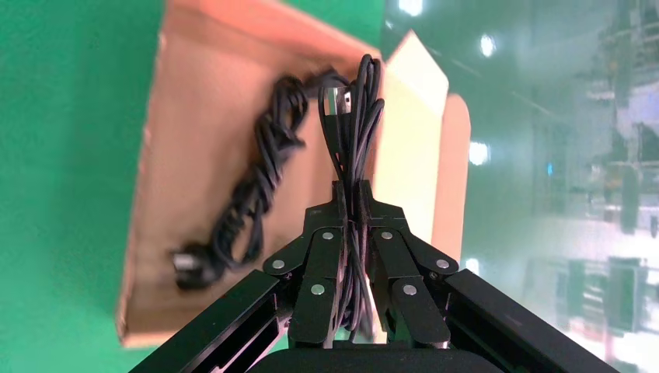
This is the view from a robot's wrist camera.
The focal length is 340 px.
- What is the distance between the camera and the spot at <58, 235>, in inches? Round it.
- Roughly 8 inches.
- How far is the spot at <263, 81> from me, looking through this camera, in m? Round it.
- 0.28 meters, roughly.
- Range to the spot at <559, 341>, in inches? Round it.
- Estimated at 3 inches.
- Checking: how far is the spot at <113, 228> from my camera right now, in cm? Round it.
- Looks like 22 centimeters.
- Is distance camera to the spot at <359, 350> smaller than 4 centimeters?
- No
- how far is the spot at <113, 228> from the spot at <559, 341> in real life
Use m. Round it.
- Roughly 0.24 meters.
